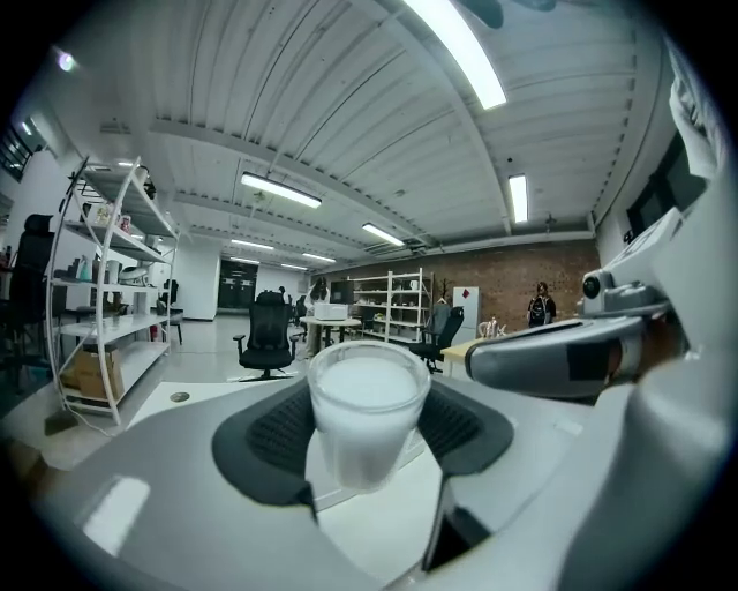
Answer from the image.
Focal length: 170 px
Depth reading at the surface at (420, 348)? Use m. 1.85
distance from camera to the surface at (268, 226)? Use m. 3.07
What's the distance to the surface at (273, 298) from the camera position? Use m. 1.44
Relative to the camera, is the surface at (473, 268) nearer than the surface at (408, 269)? Yes.
